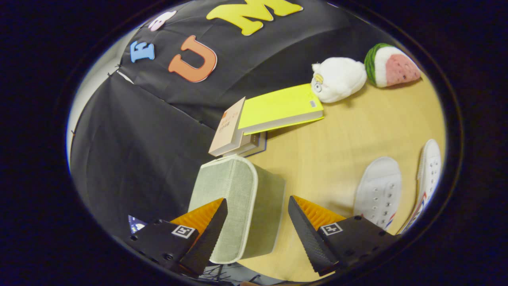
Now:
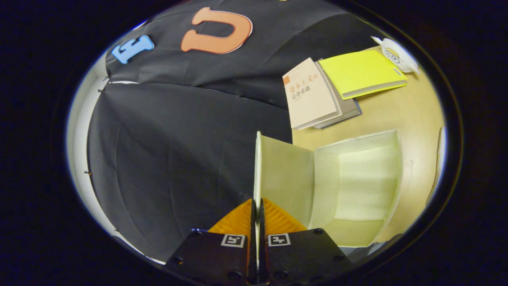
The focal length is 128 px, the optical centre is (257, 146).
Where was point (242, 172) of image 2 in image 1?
[181, 184]
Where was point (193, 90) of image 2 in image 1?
[166, 106]
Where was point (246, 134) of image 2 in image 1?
[193, 155]
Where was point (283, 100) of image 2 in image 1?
hidden
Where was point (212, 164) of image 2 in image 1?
[160, 170]
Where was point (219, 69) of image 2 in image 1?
[187, 95]
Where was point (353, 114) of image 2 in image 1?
[256, 148]
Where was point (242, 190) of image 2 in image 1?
[178, 200]
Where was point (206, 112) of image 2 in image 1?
[169, 127]
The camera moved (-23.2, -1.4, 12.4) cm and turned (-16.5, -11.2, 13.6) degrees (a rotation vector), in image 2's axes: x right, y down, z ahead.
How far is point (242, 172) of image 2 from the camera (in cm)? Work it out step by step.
Match in image 1: (181, 184)
Lens distortion: too large to triangulate
Estimated depth ≈ 83.6 cm
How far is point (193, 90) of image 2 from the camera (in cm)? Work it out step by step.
Match in image 1: (166, 106)
Lens distortion: too large to triangulate
Estimated depth ≈ 62.3 cm
